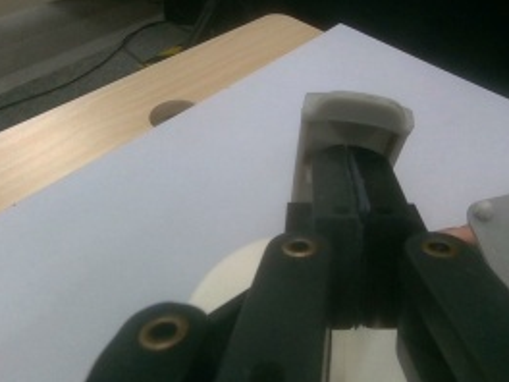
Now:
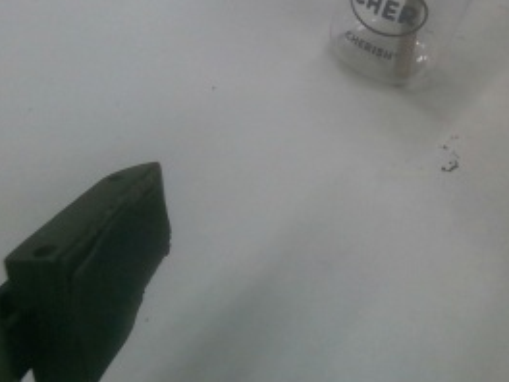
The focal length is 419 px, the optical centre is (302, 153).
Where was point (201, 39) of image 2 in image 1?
out of view
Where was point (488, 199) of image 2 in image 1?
out of view
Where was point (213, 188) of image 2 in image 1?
out of view
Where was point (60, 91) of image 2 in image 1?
out of view
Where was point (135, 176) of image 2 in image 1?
on the gripper
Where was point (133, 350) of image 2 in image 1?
out of view
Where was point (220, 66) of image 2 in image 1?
out of view
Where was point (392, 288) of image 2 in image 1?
out of view
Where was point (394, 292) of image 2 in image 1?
out of view
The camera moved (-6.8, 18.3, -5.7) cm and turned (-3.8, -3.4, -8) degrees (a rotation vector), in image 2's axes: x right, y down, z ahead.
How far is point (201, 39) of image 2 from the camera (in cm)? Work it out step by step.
In image 1: out of view, so can't triangulate
Depth ≈ 24.9 cm
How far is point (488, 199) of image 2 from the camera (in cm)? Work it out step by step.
In image 1: out of view, so can't triangulate
Depth ≈ 20.5 cm
